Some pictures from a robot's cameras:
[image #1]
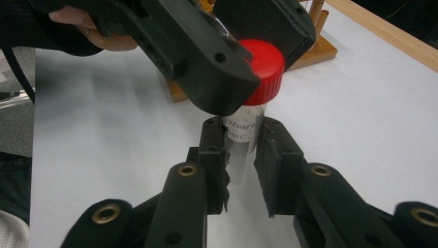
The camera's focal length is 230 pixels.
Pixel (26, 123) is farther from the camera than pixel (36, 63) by 76.2 cm.
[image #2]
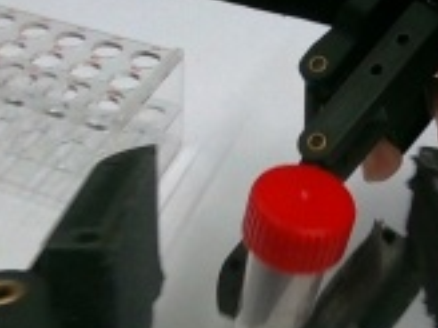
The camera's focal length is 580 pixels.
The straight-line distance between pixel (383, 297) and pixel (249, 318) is 3.1 cm.
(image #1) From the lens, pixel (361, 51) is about 34.0 cm away.
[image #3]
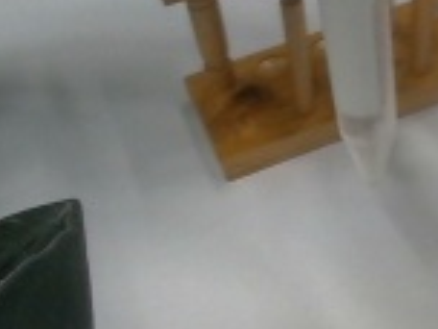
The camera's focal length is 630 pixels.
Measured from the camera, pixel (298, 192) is 27.9 cm away.
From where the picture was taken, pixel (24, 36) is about 41.8 cm away.
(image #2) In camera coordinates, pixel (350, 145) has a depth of 15.6 cm.
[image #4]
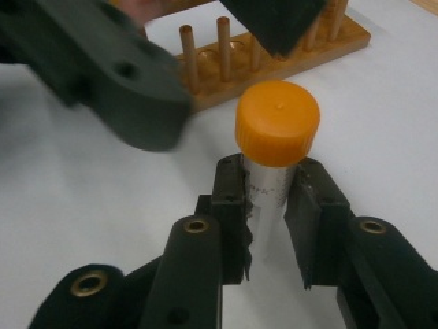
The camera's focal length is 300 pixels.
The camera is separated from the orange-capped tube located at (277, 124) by 5.7 cm.
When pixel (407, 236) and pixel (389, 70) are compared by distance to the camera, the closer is pixel (407, 236).
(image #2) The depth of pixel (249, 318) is 13.0 cm.
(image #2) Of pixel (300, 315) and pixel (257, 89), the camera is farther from pixel (257, 89).
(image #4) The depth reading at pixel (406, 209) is 20.4 cm.
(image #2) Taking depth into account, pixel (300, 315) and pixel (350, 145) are 5.3 cm apart.
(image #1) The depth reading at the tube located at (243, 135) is 9.3 cm.
